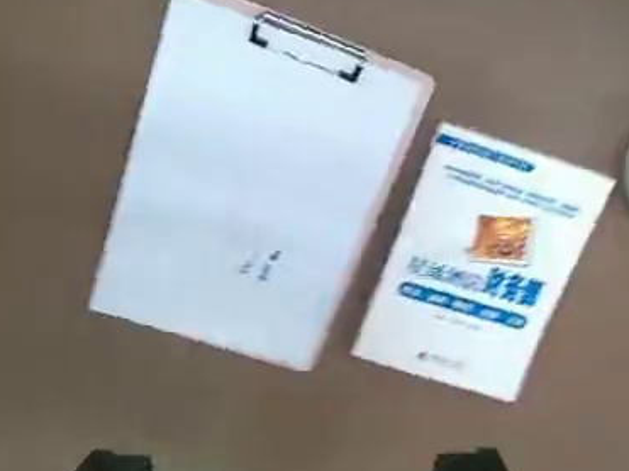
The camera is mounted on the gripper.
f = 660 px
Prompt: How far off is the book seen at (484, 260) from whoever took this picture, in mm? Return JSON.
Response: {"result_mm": 606}

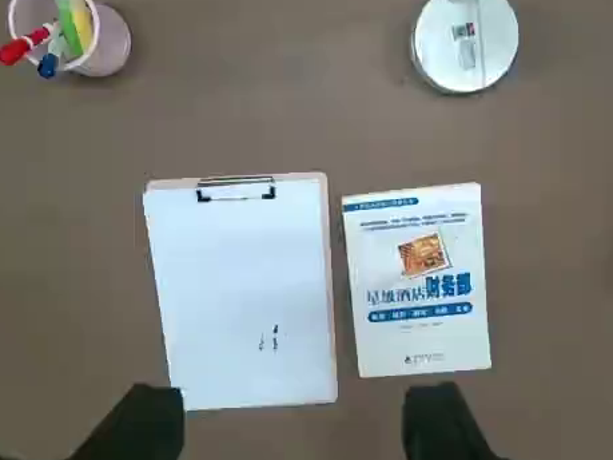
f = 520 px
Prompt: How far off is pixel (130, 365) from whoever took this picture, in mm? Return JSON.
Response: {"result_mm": 693}

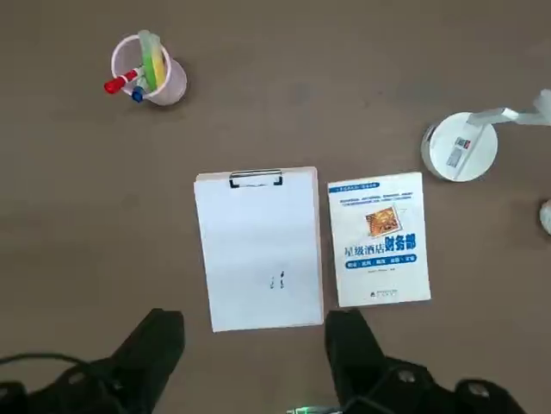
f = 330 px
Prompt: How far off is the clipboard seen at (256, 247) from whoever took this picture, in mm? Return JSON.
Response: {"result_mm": 628}

